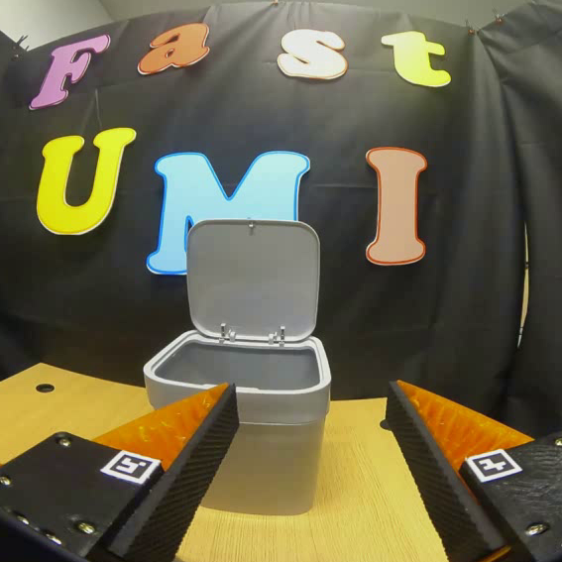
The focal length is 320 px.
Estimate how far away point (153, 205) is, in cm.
63.7
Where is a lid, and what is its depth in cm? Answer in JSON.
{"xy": [250, 255], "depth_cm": 42.5}
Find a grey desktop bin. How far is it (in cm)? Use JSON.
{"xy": [250, 346], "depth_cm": 42.8}
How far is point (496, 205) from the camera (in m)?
0.665
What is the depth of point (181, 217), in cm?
62.6
